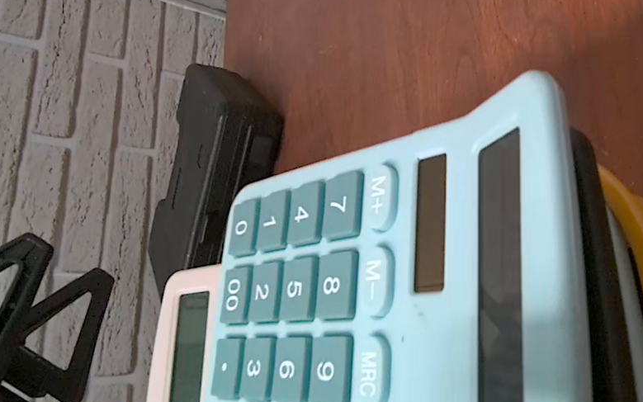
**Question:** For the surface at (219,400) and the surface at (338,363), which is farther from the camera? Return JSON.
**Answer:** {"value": "surface at (219,400)"}

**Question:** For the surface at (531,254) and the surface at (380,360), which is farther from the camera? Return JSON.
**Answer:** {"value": "surface at (380,360)"}

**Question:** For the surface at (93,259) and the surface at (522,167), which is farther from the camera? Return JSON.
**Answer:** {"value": "surface at (93,259)"}

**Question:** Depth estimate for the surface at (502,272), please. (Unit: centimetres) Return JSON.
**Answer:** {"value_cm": 10.5}

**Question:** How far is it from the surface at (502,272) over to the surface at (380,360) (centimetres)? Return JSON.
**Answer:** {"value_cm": 3.9}

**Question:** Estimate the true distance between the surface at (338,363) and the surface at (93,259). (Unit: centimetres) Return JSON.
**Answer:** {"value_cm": 69.2}

